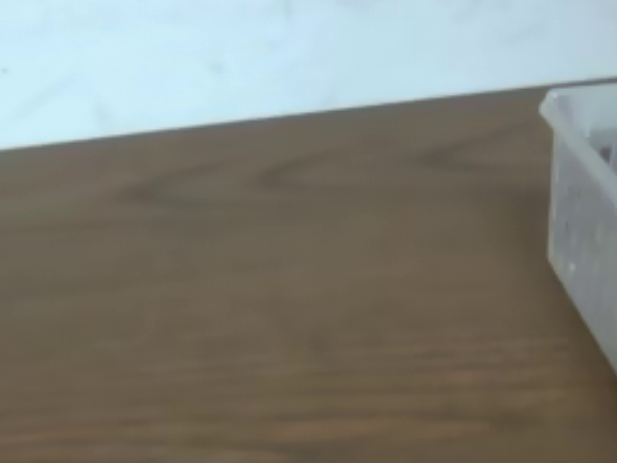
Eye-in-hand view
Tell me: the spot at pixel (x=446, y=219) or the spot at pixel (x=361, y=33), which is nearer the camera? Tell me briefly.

The spot at pixel (x=446, y=219) is closer.

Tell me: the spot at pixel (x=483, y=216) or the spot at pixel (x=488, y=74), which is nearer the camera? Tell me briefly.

The spot at pixel (x=483, y=216) is closer.

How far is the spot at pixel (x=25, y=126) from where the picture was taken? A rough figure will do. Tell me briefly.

0.60 m, roughly.

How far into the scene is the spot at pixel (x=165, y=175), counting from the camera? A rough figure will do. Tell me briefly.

I'd estimate 0.55 m.

